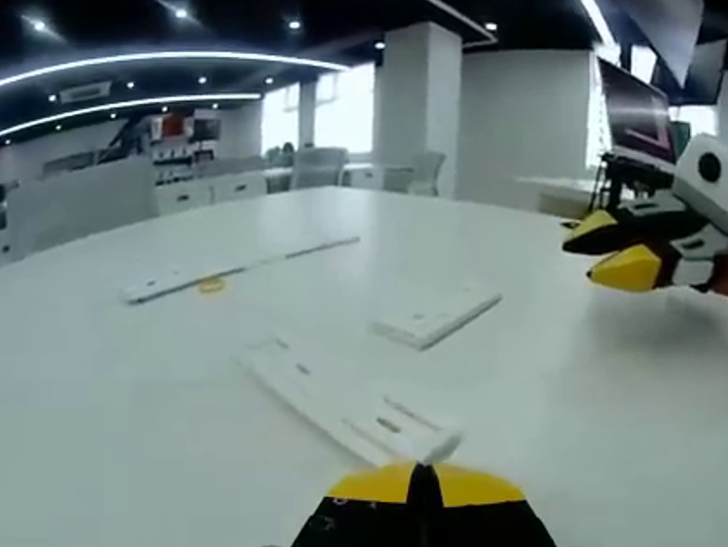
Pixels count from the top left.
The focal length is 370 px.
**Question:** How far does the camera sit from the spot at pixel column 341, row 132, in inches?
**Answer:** The distance between the lens and the spot at pixel column 341, row 132 is 219.7 in.

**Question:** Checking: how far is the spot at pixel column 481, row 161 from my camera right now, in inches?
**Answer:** The spot at pixel column 481, row 161 sits 181.1 in from the camera.

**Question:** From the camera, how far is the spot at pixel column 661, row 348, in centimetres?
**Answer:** The spot at pixel column 661, row 348 appears at a camera distance of 21.4 cm.

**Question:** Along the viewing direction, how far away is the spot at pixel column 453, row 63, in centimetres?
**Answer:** Along the camera's viewing axis, the spot at pixel column 453, row 63 is 386.6 cm out.

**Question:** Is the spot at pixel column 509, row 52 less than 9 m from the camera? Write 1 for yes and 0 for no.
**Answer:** 1

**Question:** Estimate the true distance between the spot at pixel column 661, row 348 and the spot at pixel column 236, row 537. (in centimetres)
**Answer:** The spot at pixel column 661, row 348 and the spot at pixel column 236, row 537 sit about 30.9 cm from each other.

